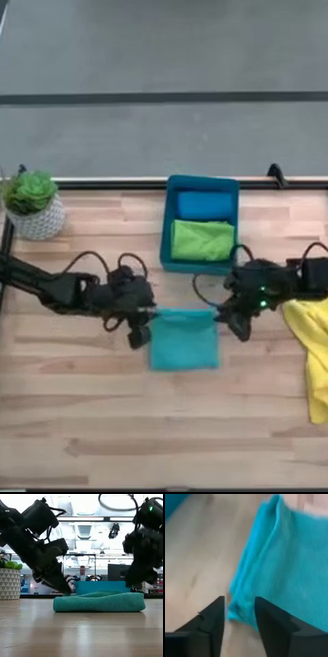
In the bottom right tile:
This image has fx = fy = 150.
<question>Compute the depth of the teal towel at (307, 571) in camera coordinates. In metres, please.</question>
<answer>I'd estimate 0.154m.</answer>
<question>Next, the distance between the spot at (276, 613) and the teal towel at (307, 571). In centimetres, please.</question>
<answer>roughly 9.1cm</answer>
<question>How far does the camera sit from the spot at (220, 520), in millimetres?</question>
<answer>Roughly 175mm.</answer>
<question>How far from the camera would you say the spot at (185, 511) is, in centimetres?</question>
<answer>Approximately 17.0cm.</answer>
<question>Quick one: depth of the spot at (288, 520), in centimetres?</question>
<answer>I'd say 17.4cm.</answer>
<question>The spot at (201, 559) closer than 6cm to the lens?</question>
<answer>nope</answer>
